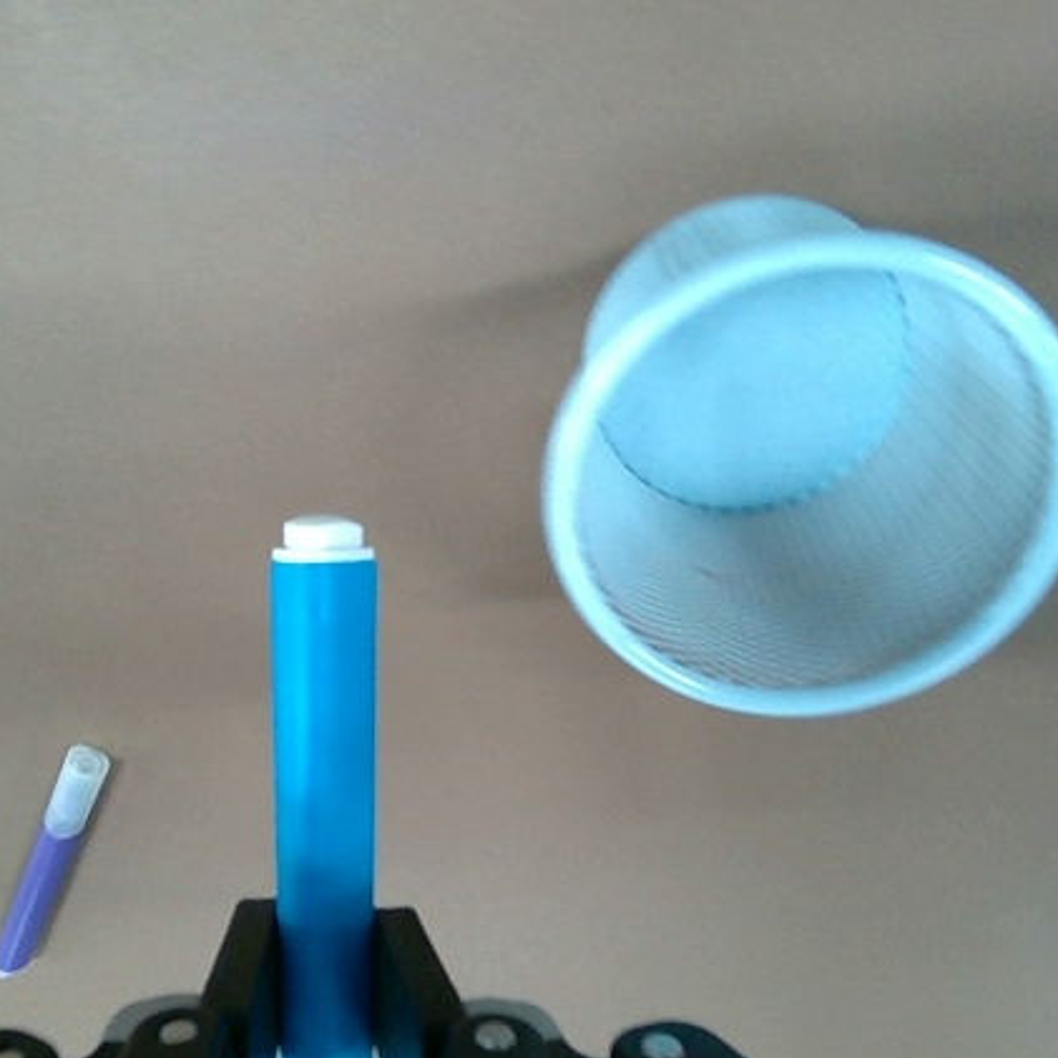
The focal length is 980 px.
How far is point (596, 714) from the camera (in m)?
0.315
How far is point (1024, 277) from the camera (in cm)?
23.6
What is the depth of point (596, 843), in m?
0.339
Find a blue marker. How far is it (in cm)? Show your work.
Location: (325, 566)
Endpoints: (277, 860), (373, 860)
Span in the image = 373 - 277 = 96 px
True span ≈ 1.4 cm
Distance = focal length · true span / span in the image = 980 · 1.4 / 96 = 14.3 cm
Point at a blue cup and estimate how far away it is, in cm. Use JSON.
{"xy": [820, 458], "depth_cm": 25.9}
